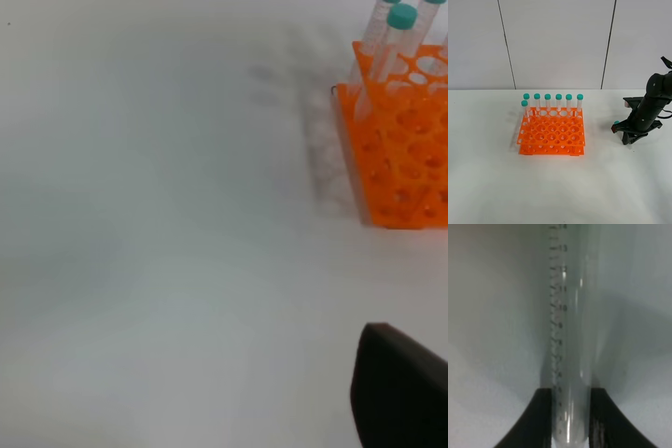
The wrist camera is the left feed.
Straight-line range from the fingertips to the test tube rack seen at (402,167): 0.394 m.
